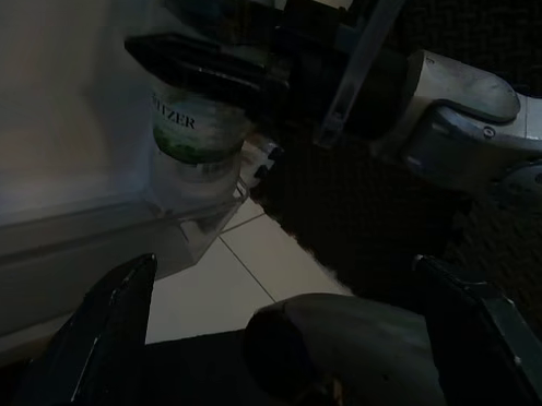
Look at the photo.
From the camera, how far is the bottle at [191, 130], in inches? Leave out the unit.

10.3

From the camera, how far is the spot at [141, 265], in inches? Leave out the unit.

4.1

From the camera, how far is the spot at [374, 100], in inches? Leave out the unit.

8.8

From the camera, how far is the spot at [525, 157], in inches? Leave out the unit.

8.9

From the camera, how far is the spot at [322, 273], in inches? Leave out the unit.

38.0

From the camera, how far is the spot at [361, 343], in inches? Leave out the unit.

14.9

